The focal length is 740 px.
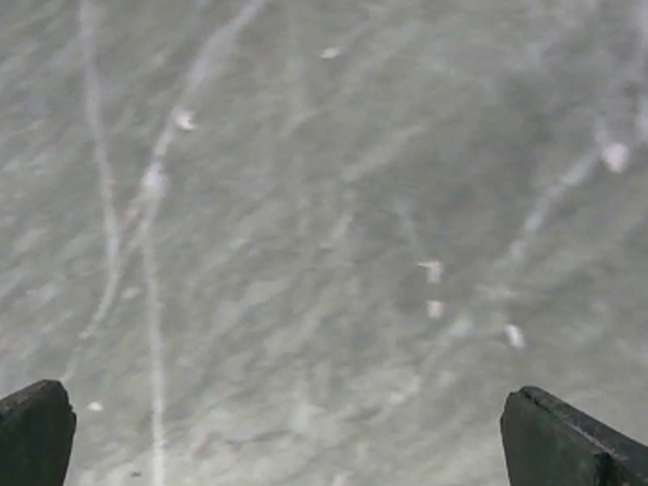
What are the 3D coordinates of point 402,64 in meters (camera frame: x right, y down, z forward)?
(0.033, -0.075, 0.322)

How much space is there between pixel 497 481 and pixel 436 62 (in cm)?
17.1

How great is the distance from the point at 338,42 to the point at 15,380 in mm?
222

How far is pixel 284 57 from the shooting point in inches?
13.71

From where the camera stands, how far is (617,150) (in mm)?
275

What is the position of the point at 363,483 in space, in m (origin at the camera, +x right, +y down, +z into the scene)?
(0.015, 0.091, 0.270)

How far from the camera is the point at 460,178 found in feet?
0.969

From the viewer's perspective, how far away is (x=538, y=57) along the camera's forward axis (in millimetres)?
299

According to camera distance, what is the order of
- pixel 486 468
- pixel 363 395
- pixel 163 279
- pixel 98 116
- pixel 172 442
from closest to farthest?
pixel 486 468 < pixel 363 395 < pixel 172 442 < pixel 163 279 < pixel 98 116

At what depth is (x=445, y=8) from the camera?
323mm

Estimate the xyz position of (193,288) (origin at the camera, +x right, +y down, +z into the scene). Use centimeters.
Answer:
(-5.8, 2.1, 32.7)

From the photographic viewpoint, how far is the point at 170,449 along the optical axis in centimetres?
30.6

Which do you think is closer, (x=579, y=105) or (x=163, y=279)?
(x=579, y=105)

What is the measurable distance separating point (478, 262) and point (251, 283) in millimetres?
98

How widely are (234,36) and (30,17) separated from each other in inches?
5.63

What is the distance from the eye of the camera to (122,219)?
356 mm

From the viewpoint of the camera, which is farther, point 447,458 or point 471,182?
point 471,182

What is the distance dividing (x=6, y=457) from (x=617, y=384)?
7.97 inches

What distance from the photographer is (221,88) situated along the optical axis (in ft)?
1.172

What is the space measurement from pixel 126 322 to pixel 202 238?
5.3cm

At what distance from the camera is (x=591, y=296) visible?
26.1 cm

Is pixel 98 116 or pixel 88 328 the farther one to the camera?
pixel 98 116

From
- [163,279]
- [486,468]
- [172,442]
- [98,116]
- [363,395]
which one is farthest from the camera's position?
[98,116]
